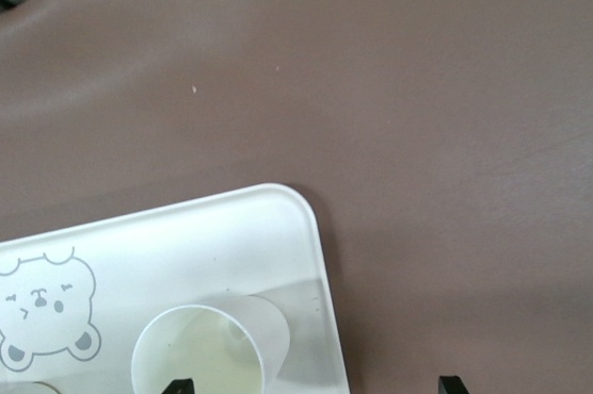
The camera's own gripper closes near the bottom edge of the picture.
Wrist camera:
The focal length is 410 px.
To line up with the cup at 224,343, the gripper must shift left.
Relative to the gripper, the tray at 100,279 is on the left.
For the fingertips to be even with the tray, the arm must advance 16 centimeters.
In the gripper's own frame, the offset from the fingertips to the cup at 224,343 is 8 centimeters to the left, 4 centimeters down and 14 centimeters forward.
